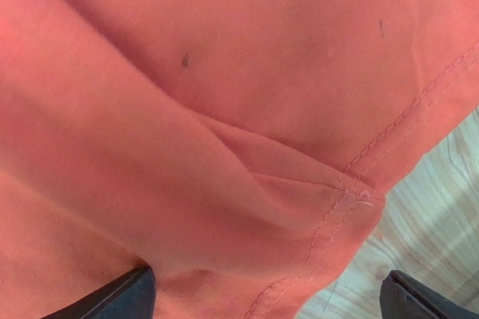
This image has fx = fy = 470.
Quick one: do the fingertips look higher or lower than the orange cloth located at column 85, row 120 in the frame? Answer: lower
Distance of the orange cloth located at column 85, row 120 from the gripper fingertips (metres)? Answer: 0.071 metres
